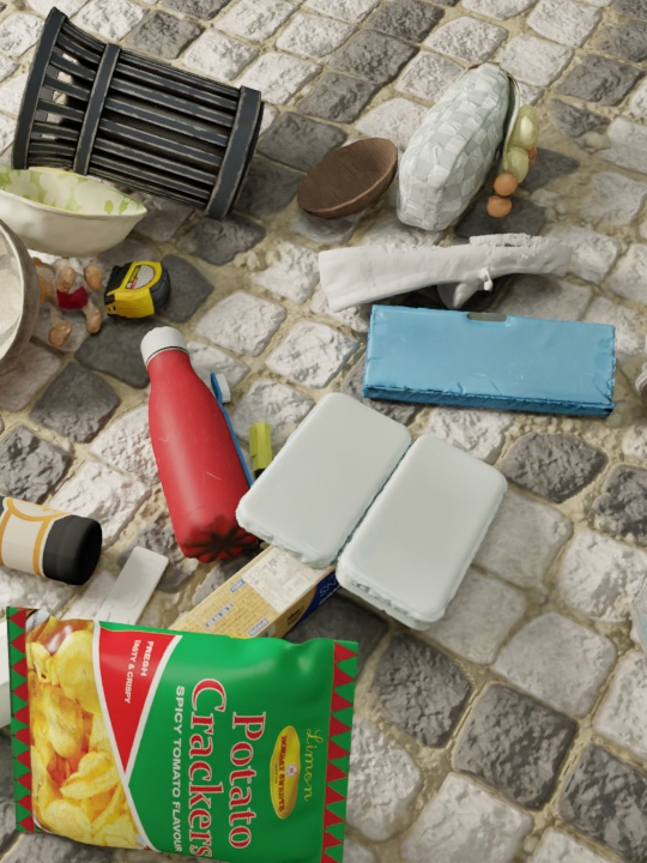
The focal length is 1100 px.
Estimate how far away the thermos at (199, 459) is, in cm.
99.9
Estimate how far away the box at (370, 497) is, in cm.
92.7
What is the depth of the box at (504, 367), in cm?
103.2
